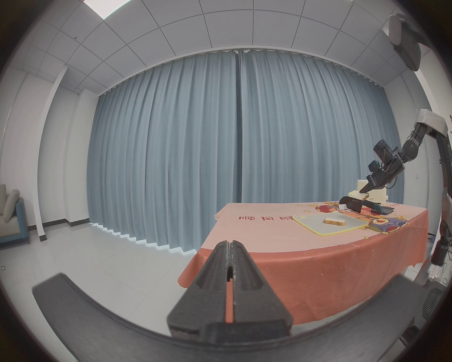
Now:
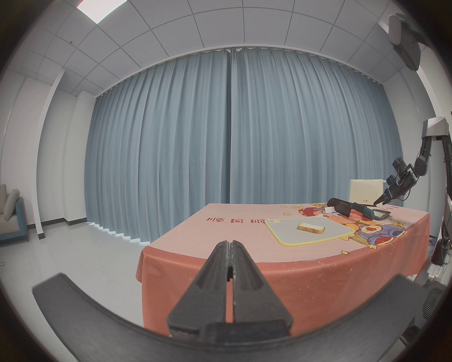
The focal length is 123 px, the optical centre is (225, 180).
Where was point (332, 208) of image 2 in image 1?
[345, 205]
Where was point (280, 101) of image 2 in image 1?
[288, 103]
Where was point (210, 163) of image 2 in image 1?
[222, 163]
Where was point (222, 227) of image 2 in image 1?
[258, 224]
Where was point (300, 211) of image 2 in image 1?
[317, 209]
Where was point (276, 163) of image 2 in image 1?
[285, 164]
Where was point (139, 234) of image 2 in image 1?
[145, 235]
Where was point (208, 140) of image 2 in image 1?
[219, 140]
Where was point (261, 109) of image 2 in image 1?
[270, 111]
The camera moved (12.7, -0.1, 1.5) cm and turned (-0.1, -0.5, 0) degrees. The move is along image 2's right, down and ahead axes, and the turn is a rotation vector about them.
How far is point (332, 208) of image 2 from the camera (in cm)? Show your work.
In image 1: (345, 205)
Lens distortion: too large to triangulate
Depth ≈ 46.6 cm
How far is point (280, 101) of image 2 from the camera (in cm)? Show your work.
In image 1: (288, 103)
Lens distortion: too large to triangulate
Depth ≈ 121.4 cm
